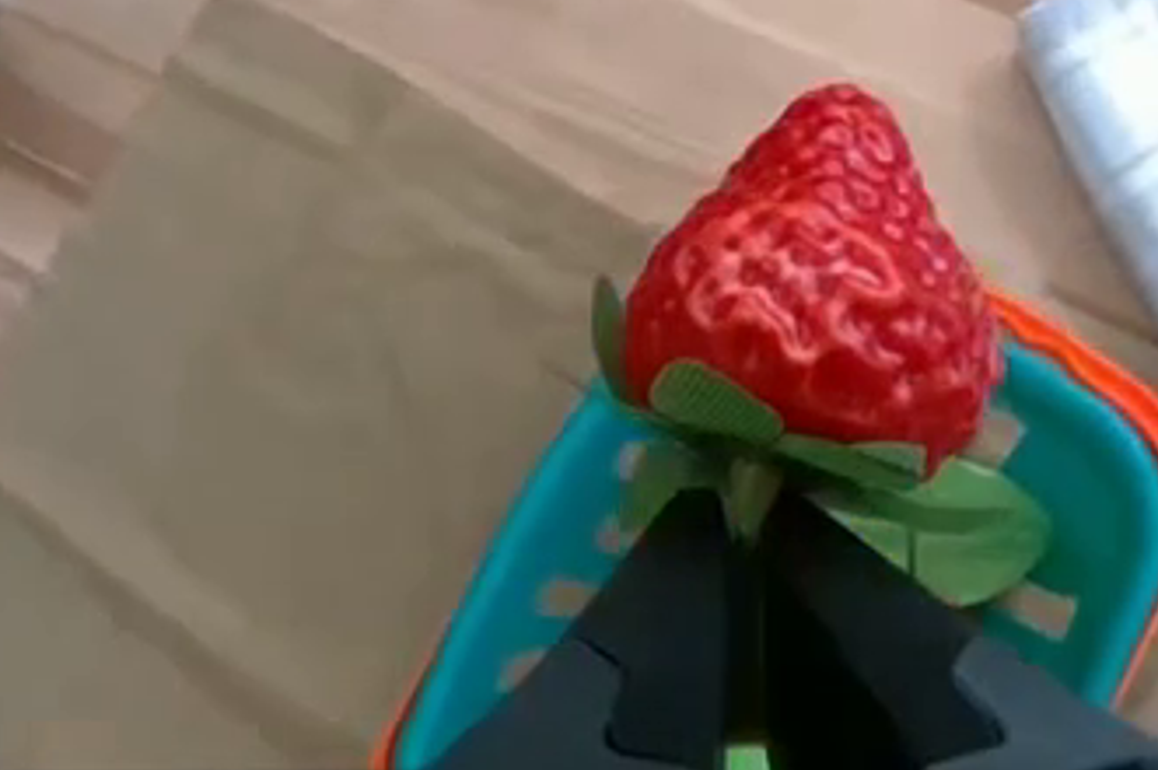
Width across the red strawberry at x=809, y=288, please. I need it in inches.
1.2 in
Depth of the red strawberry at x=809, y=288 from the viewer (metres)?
0.101 m
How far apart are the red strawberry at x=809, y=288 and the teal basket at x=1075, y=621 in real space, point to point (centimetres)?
24.6 cm
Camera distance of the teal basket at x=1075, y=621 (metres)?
0.309 m
